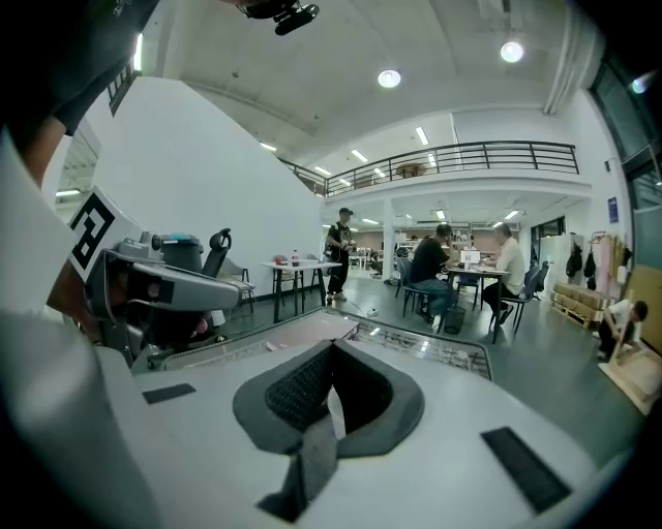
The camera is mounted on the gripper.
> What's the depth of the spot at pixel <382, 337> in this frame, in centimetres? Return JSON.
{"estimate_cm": 44.0}
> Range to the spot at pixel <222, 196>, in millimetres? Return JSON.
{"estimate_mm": 1792}
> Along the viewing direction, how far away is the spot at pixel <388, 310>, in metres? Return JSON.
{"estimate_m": 2.247}
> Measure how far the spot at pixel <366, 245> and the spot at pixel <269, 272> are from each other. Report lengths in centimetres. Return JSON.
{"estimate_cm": 607.1}
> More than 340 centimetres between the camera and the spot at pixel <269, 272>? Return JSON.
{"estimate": false}
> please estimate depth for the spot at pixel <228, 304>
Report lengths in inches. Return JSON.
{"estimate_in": 5.4}
